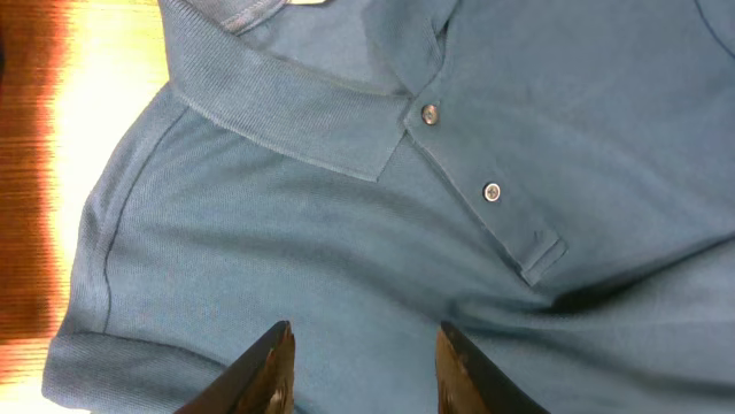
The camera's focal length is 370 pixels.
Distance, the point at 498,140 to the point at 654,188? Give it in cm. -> About 12.2 cm.
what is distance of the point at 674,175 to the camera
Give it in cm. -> The point at 674,175 sits about 25.8 cm away.
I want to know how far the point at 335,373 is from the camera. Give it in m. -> That's 0.225 m.
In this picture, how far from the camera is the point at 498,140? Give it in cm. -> It's roughly 23.4 cm from the lens.
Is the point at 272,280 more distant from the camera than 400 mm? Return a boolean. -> false
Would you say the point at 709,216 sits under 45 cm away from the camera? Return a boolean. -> true
